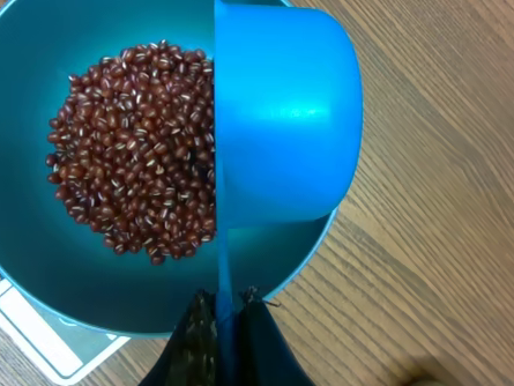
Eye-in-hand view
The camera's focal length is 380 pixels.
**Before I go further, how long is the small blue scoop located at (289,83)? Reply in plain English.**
Around 7.4 cm, longest side.

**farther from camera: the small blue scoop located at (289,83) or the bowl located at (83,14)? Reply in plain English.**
Probably the bowl.

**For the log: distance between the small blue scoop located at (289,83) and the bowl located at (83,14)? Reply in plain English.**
I get 12.5 cm.

